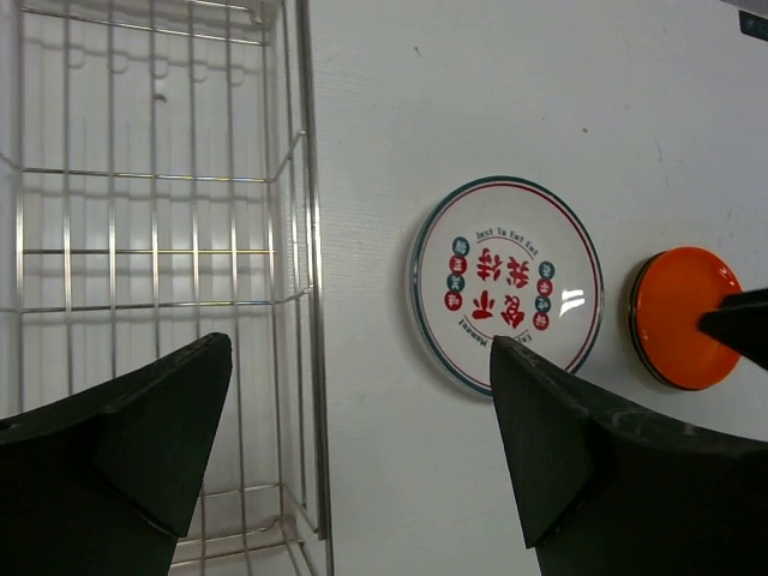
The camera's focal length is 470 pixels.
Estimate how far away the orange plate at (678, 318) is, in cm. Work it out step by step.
Physical span ≈ 15.2 cm
Edges: (683, 389), (686, 246)
Span in the image = √((686 − 683)² + (389 − 246)²) = 143 px
Depth = focal length × physical span / span in the image = 470 × 15.2 / 143 = 50.0 cm
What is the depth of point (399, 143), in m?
0.429
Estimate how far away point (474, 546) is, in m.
0.418
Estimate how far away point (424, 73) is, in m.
0.444
